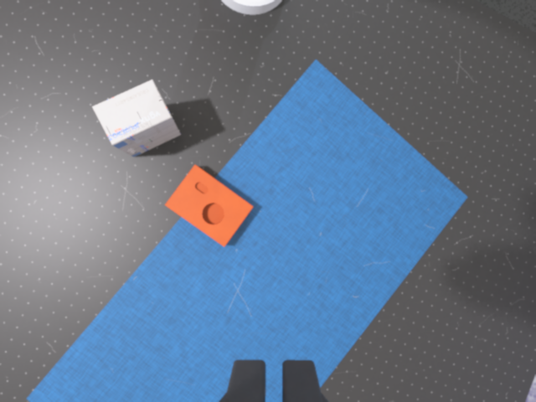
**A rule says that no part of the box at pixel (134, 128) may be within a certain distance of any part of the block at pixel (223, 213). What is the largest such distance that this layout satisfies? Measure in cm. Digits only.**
4

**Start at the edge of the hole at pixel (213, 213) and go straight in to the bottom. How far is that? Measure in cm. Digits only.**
1

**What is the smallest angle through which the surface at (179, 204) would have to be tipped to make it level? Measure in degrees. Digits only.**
0

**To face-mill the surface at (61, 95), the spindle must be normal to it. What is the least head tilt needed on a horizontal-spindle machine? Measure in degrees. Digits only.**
90

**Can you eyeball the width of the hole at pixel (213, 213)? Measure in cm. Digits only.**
2

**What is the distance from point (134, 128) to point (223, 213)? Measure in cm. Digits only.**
13

